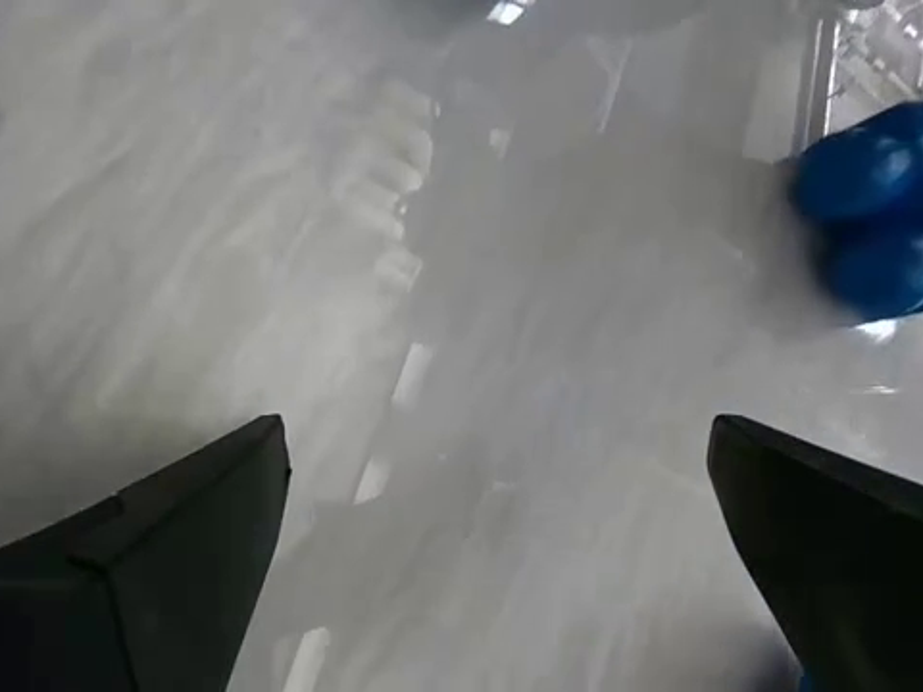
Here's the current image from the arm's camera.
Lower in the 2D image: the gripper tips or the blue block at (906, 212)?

the gripper tips

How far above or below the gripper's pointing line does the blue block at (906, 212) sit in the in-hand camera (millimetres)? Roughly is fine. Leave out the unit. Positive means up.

28

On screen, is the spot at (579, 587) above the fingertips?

no

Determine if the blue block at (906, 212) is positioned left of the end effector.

no

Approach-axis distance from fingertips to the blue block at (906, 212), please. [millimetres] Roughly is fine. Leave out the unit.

94

